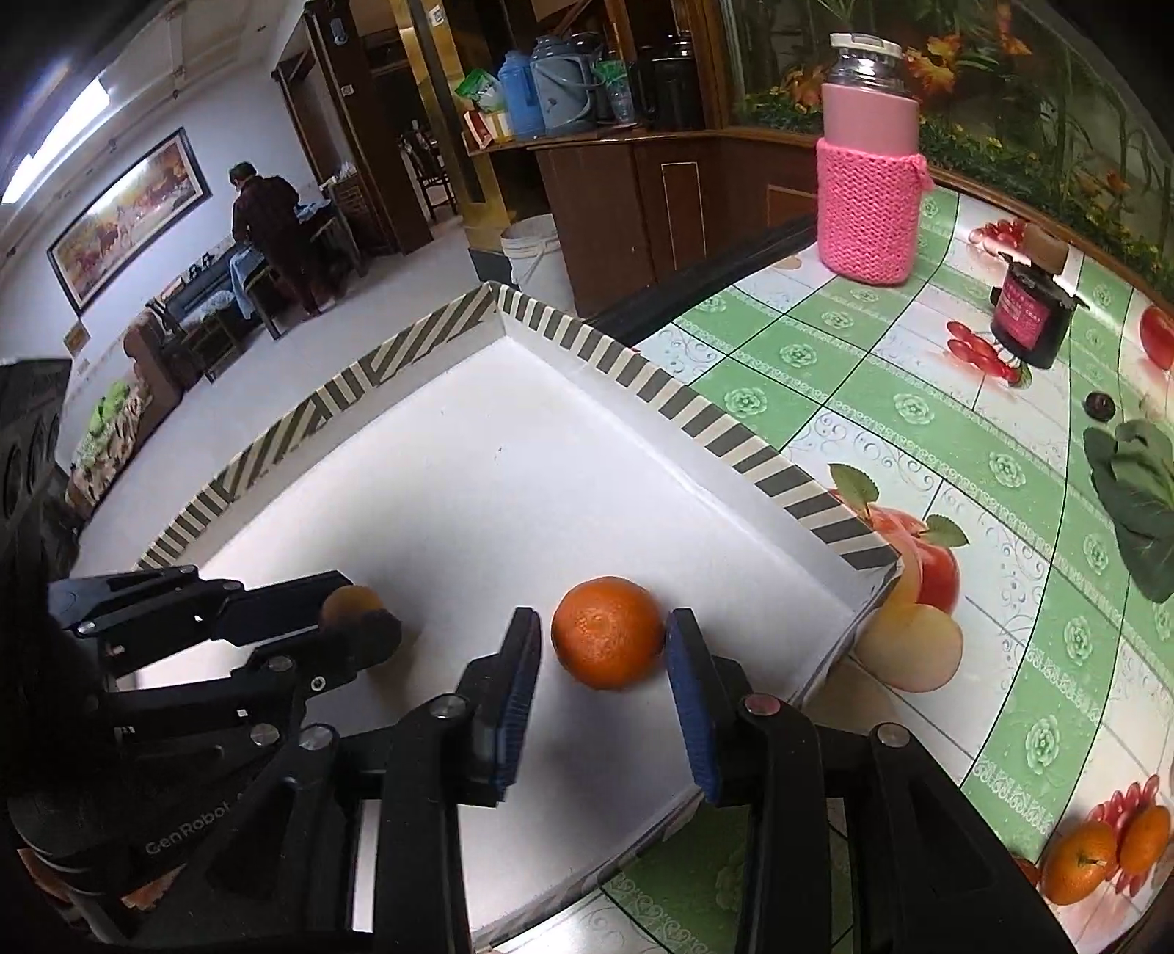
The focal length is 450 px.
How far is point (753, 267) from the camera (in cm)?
27.5
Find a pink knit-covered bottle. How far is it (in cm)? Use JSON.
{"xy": [874, 177], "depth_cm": 18.7}
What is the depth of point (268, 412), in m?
1.886
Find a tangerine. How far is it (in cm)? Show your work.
Position in the image: (609, 624)
Opposite edges: (555, 652), (660, 613)
Span in the image = √((660 − 555)² + (652 − 613)²) = 112 px
True span ≈ 3.2 cm
Distance from the camera = focal length × true span ÷ span in the image = 450 × 3.2 ÷ 112 = 12.9 cm
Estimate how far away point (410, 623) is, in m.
0.154
